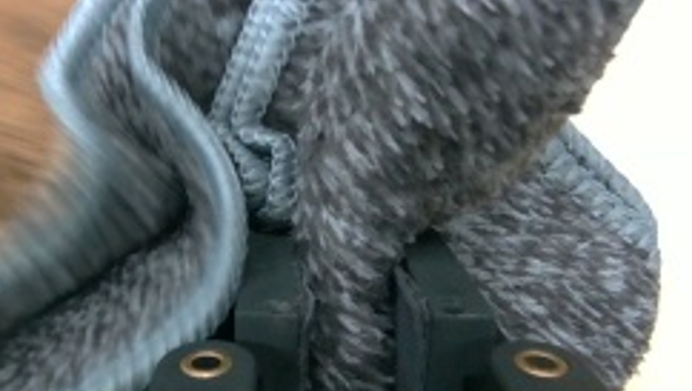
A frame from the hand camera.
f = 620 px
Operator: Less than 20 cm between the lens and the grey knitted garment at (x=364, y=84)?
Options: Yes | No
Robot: Yes
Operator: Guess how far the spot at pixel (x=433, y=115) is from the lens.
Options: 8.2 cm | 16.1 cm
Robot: 8.2 cm
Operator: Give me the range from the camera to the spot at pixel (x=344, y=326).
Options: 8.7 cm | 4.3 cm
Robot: 8.7 cm
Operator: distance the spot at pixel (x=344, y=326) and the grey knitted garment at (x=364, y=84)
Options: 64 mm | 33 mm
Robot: 33 mm
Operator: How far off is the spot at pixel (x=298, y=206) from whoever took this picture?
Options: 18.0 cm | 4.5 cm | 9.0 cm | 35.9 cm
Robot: 9.0 cm
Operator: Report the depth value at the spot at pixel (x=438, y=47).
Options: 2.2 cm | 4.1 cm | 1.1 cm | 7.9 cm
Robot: 7.9 cm
